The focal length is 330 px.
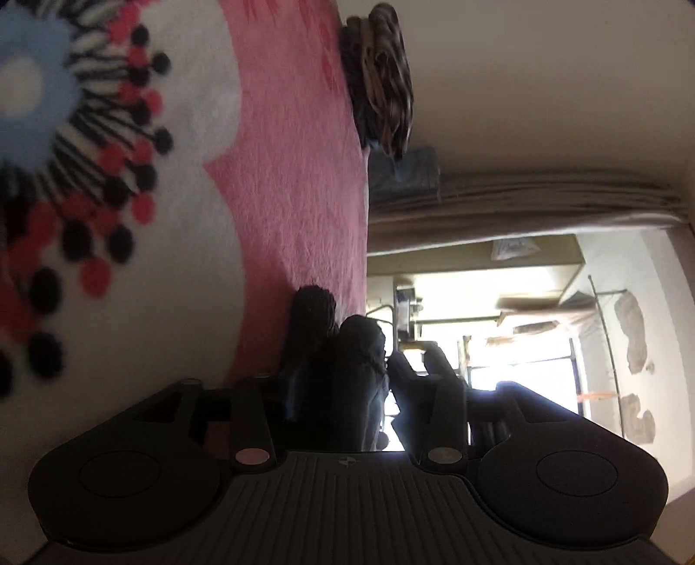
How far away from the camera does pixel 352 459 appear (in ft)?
0.203

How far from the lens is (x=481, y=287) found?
1.896 m

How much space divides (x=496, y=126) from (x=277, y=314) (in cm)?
153.9

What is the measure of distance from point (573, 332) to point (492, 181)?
5.580 feet

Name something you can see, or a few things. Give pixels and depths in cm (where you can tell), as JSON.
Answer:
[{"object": "bright doorway", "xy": [500, 326], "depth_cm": 219.0}, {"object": "pink flowered blanket", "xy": [296, 174], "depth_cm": 23.2}, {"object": "bunched dark garment", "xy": [343, 370]}]

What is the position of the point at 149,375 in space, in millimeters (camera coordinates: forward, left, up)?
(89, 64, -28)

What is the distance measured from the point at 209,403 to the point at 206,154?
0.101m

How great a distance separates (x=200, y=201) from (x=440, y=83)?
1.401 meters

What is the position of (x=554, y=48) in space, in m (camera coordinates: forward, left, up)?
(0.887, -0.863, 0.998)

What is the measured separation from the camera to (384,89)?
0.407m

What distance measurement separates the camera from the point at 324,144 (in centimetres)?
31.2

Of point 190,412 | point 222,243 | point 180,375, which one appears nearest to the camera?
point 190,412

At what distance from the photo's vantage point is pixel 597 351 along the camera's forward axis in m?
2.208

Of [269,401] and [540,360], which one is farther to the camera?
[540,360]

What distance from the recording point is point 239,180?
0.152 metres

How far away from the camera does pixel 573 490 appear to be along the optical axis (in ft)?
0.145

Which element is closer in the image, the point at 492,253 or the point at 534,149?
the point at 534,149

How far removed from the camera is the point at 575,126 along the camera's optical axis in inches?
46.69
